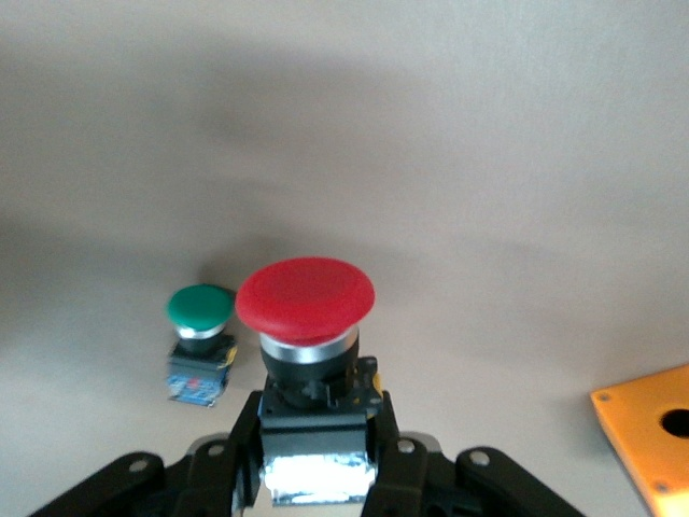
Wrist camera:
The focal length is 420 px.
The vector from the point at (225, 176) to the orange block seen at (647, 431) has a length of 11.2in.
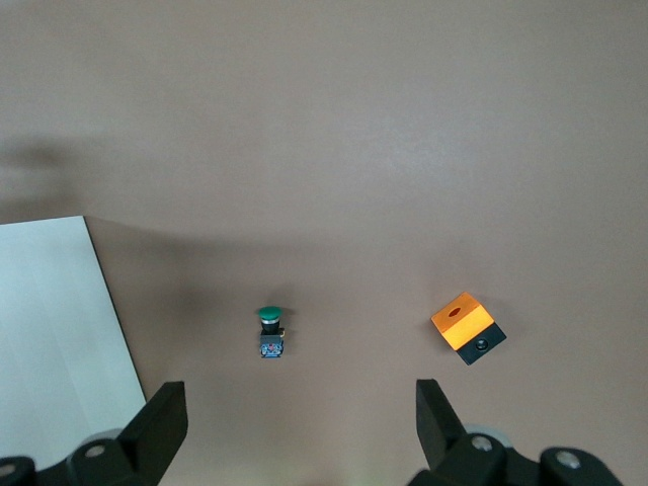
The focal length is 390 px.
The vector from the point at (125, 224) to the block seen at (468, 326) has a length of 22.1in.
